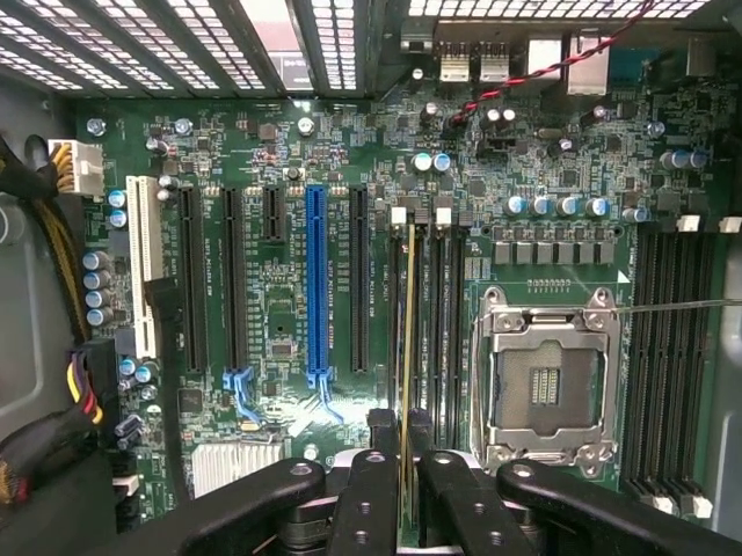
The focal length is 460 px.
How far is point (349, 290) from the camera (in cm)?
23.1
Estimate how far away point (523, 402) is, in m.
0.237
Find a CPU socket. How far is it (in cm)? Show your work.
Pixel: (545, 361)
Endpoints: (471, 376), (617, 383)
Apparent size = √((617 − 471)² + (383 − 376)²) = 146 px
Physical size ≈ 7.7 cm
Distance from the camera = focal length × physical size / apparent size = 460 × 7.7 / 146 = 24.3 cm
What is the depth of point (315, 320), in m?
0.224
